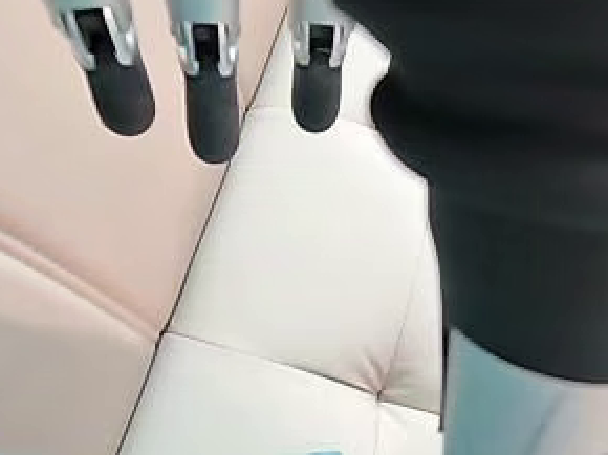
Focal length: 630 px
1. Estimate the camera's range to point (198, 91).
17.8 centimeters
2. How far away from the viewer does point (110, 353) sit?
43.2 centimeters
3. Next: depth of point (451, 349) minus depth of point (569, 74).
2.2 centimeters
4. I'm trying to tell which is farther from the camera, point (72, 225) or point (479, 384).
Point (72, 225)
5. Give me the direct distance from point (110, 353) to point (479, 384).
40.0 centimeters
